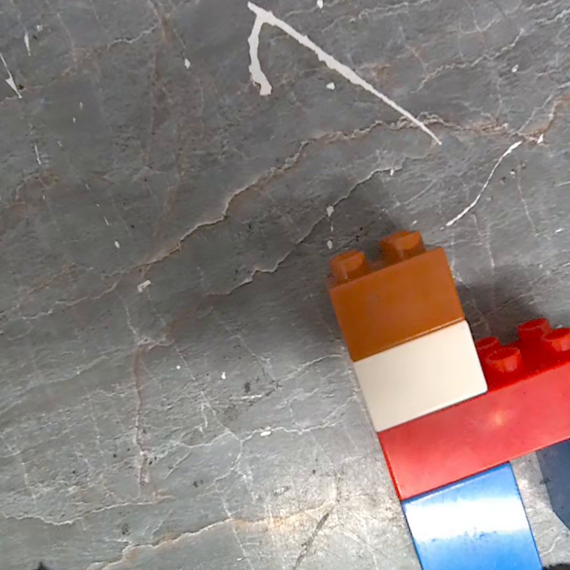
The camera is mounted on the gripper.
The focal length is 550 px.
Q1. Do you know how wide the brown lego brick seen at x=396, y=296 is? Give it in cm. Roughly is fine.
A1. It's about 2 cm across.

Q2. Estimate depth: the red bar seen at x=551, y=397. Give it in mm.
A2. 143 mm.

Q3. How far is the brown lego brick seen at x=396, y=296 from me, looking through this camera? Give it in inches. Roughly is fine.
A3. About 5 in from the camera.

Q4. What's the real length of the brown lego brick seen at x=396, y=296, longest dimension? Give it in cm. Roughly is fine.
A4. Looks like 3 cm.

